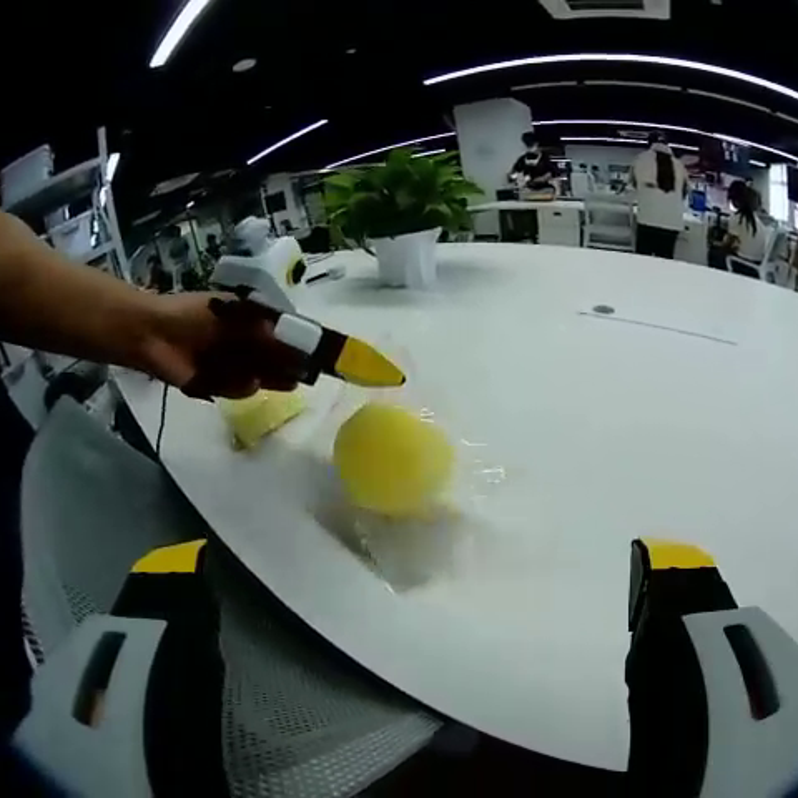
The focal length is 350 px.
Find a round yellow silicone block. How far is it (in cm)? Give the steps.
Position in the image: (393, 458)
Edges: (334, 442), (450, 479)
Span in pixels = sqrt((450 - 334)**2 + (479 - 442)**2) = 122 px
True span ~ 8.6 cm
Depth = focal length * true span / span in pixels = 350 * 8.6 / 122 = 24.7 cm
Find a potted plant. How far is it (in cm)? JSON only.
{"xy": [393, 206], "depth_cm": 67.0}
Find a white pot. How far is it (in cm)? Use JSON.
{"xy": [404, 256], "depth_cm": 74.0}
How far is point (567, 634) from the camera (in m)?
0.16
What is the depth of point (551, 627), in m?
0.17
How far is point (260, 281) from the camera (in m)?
0.24
